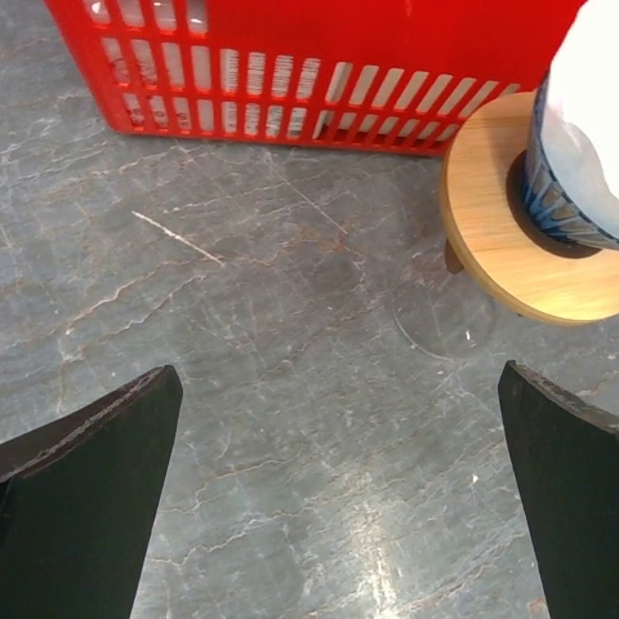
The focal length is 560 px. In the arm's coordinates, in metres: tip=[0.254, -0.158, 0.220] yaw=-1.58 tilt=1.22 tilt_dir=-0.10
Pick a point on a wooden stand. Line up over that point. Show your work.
Wooden stand: at (568, 284)
Spot straight below the gripper: (260, 449)
Error right in the picture: about 0.122 m
Error up in the picture: about 0.064 m
Picture right, in the arm's axes = (cos(yaw), sin(yaw)) = (cos(-1.58), sin(-1.58)) = (-0.009, -1.000)
Picture up, in the arm's axes = (-sin(yaw), cos(yaw)) = (1.000, -0.009)
Move = error right * picture right + error up * picture up = 0.122 * (-0.009, -1.000) + 0.064 * (1.000, -0.009) = (0.063, -0.123) m
Target = tip + move = (0.254, -0.158) + (0.063, -0.123) = (0.317, -0.281) m
Length of the move = sqrt(0.063^2 + (-0.123)^2) = 0.138 m
Lined up before moving (within 0.02 m)? 0.138 >= 0.02, so no
